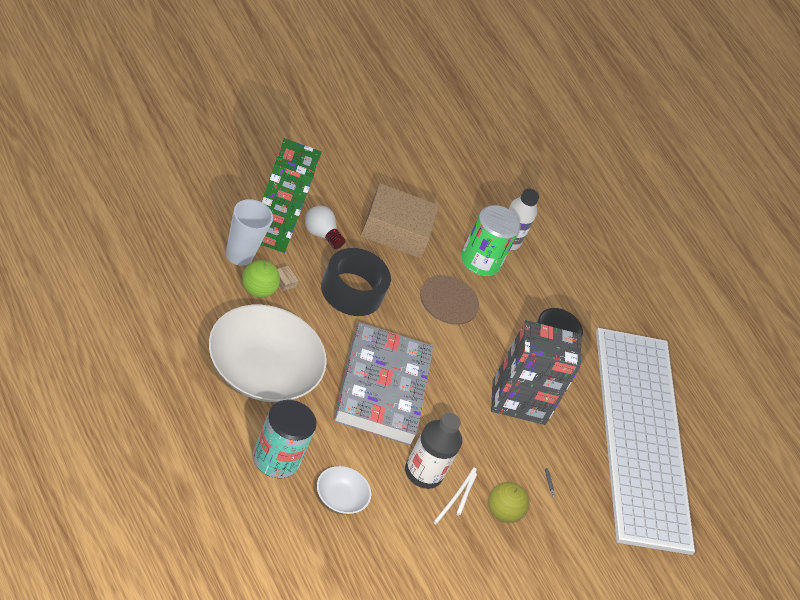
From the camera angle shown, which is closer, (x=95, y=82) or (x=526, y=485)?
(x=526, y=485)

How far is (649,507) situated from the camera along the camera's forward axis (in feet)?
9.718

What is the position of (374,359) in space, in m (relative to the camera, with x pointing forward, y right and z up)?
(2.974, -0.041, -0.096)

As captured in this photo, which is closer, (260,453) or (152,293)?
(260,453)

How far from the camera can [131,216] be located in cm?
305.8

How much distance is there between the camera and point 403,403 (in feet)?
9.623

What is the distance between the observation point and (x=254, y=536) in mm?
2728

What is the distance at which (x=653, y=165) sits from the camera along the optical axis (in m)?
3.527

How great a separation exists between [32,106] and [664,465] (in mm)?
1227

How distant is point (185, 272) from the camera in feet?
9.890

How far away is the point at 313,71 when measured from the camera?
11.204 feet

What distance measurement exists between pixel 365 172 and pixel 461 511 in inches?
28.18

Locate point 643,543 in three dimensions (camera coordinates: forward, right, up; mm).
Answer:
(2919, 385, -385)

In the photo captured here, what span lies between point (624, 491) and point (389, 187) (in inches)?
26.50

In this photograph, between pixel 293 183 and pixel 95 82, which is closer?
pixel 293 183

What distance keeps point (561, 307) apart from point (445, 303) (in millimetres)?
219

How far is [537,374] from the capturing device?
293.6 cm

